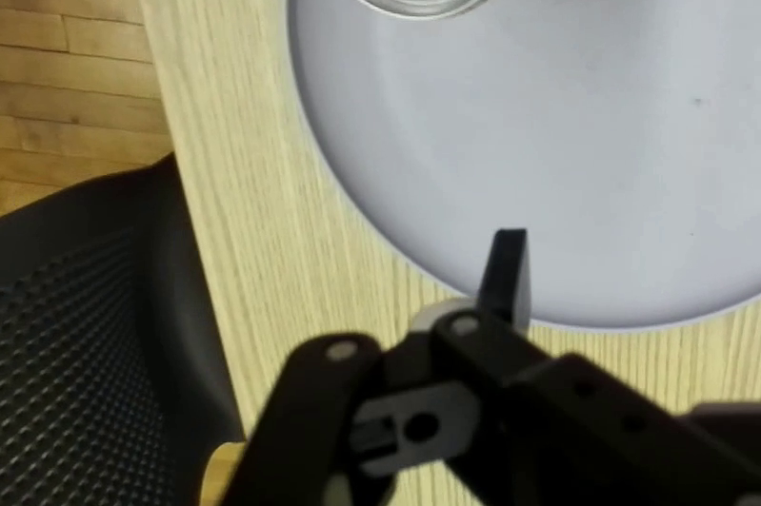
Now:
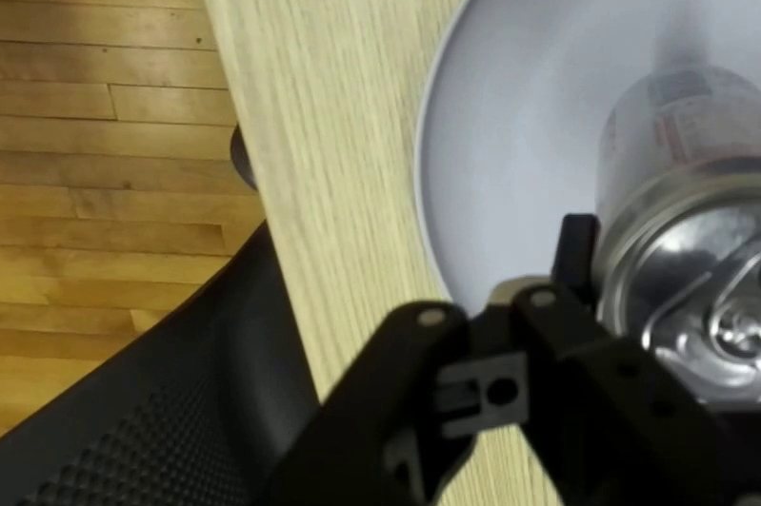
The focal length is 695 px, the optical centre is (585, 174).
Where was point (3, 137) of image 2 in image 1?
out of view
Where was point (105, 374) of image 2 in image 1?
[2, 229]
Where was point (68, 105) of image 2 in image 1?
[19, 33]
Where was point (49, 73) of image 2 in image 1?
[2, 0]
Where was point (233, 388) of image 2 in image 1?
[151, 298]
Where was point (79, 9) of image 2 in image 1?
out of view
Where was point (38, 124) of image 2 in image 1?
out of view
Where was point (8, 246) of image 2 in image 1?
out of view
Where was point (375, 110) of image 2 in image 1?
out of view
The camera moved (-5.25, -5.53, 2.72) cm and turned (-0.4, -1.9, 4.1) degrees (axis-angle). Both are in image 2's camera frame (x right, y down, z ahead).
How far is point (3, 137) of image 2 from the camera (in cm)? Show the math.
Same point in image 1: out of view, so can't triangulate
Depth by eye ≈ 108.7 cm
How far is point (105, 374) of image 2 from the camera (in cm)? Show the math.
Same point in image 1: (2, 229)
Lens distortion: small
Corrected for the turn = (2, 229) rotated by (0.4, 1.9, -4.1) degrees = (46, 262)
Parallax in y = 262 - 374 = -112 px
Pixels from centre = 262 - 174 = 88 px
Depth = (focal length · move down - pixels from centre · move ahead) / parallax = (695 · (-5.53) - 88 · 2.72) / (-112) = (-3843.35 - 239.36) / (-112) = -4082.71 / (-112) = 36.5 cm
